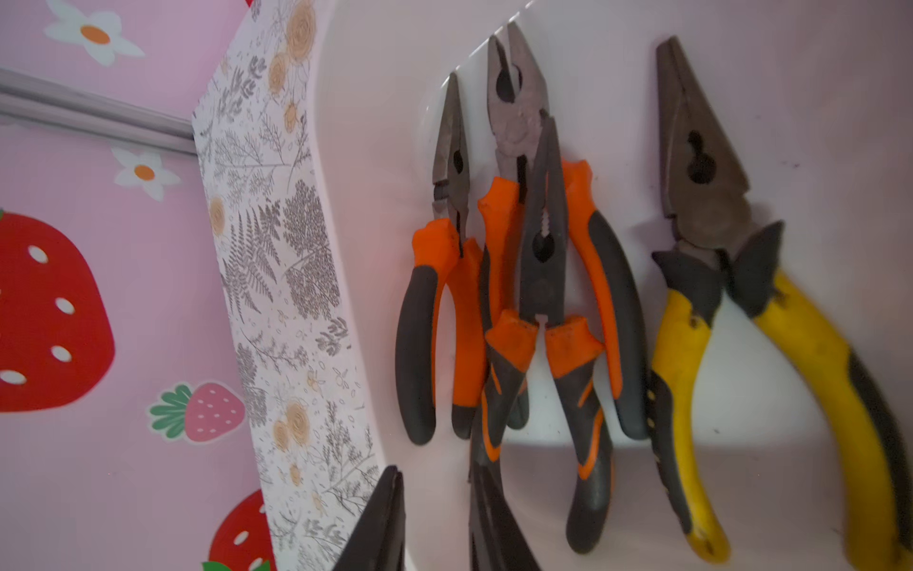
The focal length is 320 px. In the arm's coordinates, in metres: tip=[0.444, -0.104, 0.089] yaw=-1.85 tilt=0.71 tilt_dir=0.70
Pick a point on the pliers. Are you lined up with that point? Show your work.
Pliers: at (724, 252)
Going straight down, the gripper lands at: (507, 419)
Offset right in the picture ≈ 0.064 m
Offset up in the picture ≈ 0.062 m
Picture right, in the arm's axes = (cos(yaw), sin(yaw)) = (cos(-1.85), sin(-1.85)) = (-0.276, -0.961)
Picture up, in the arm's axes = (-sin(yaw), cos(yaw)) = (0.961, -0.276)
Move = offset right · picture right + offset up · picture up = 0.064 · (-0.276, -0.961) + 0.062 · (0.961, -0.276) = (0.042, -0.079) m
Goal = tip + move = (0.444, -0.104) + (0.042, -0.079) = (0.486, -0.183) m
Length of the move = √(0.042² + (-0.079)²) = 0.089 m
Lined up (within 0.02 m)? 0.089 ≥ 0.02, so no
